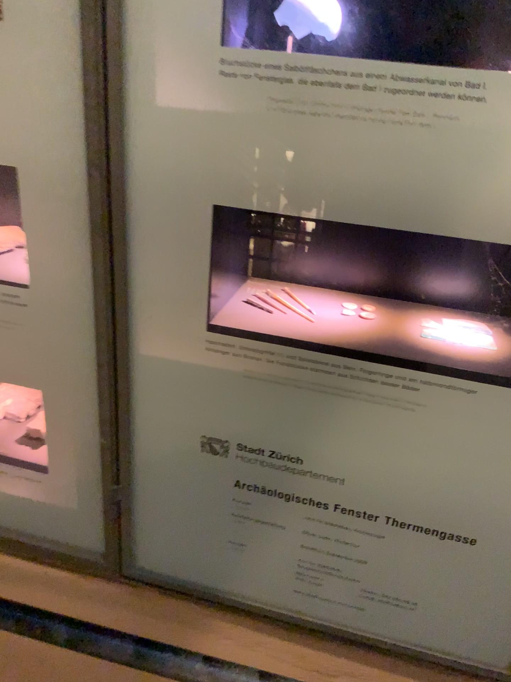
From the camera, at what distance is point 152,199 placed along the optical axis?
0.62 m

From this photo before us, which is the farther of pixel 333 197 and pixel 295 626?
pixel 295 626

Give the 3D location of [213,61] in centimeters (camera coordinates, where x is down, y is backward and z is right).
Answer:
(-26, -55, -4)

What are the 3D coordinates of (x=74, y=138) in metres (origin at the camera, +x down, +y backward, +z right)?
(-0.22, -0.64, -0.20)

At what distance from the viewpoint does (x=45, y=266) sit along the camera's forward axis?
71 centimetres

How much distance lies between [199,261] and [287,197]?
0.12m

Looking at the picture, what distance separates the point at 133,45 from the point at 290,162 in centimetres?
19

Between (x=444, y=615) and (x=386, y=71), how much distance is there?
680 mm

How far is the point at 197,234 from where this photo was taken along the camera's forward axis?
0.63m

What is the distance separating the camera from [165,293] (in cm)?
67

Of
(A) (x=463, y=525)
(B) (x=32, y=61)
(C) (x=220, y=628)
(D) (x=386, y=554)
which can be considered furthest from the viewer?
(C) (x=220, y=628)

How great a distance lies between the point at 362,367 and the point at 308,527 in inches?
9.8

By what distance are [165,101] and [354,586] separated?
26.1 inches

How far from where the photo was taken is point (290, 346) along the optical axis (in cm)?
68

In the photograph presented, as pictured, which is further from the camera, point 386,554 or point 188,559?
point 188,559

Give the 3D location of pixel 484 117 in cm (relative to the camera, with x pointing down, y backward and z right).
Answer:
(-20, -52, 21)

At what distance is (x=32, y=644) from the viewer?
104 cm

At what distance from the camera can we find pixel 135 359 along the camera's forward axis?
717mm

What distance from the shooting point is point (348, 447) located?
0.70 m

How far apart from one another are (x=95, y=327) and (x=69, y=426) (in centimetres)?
18

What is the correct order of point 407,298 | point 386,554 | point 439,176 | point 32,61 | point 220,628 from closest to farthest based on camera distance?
1. point 439,176
2. point 32,61
3. point 386,554
4. point 407,298
5. point 220,628

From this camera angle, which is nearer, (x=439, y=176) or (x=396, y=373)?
(x=439, y=176)

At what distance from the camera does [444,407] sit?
65 cm
